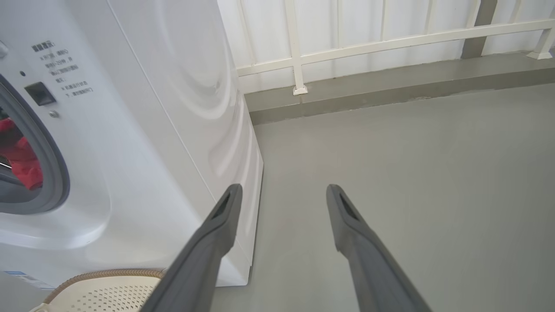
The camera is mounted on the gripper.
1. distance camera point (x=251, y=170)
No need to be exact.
65 cm
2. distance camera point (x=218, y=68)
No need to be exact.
46 cm
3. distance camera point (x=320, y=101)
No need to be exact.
104 cm
